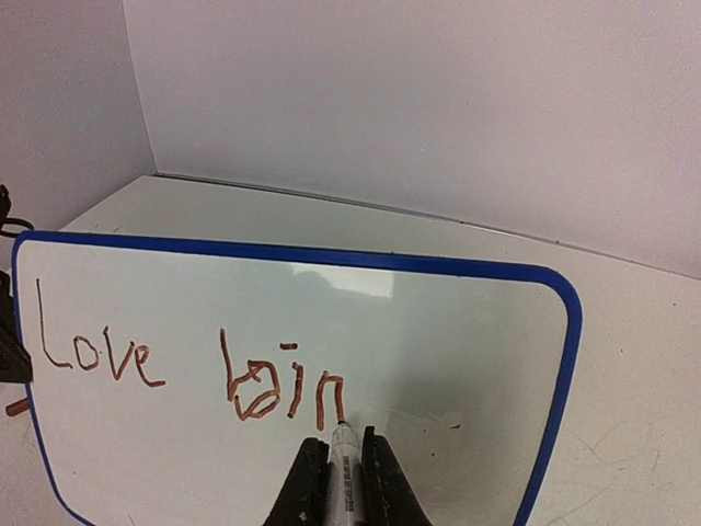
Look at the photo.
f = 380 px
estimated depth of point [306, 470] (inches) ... 2.9
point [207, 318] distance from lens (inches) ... 5.7
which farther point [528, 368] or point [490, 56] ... point [490, 56]
